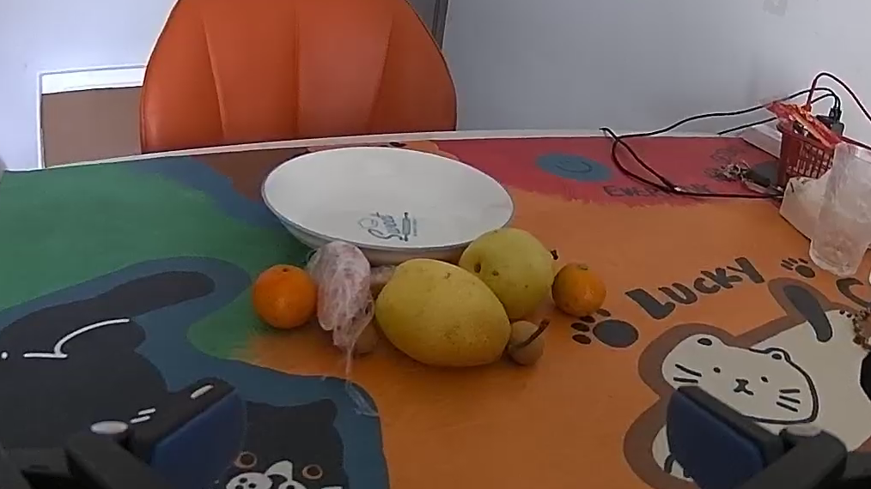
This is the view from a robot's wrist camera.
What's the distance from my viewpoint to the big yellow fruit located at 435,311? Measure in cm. 35.5 cm
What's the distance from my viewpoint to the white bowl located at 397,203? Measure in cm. 56.5 cm
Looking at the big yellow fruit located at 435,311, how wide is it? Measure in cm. 7.9 cm
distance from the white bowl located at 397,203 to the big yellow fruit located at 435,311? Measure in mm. 226 mm
